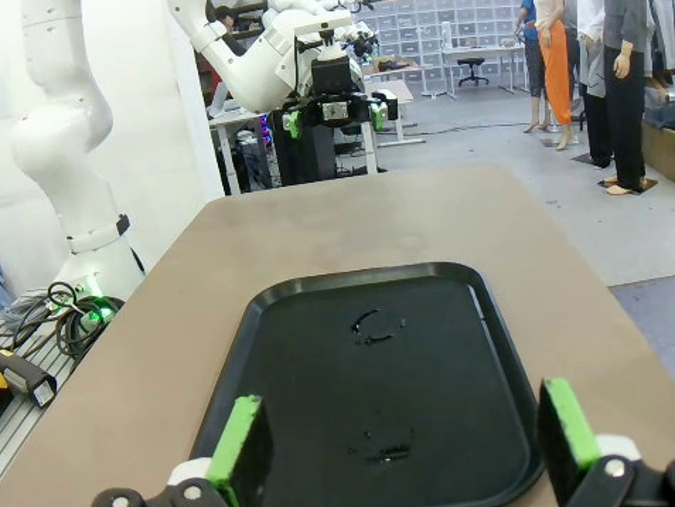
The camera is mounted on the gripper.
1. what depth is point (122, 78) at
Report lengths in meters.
1.767
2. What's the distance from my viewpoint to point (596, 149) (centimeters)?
354.1
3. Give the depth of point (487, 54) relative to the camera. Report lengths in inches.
223.0
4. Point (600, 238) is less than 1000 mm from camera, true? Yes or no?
No
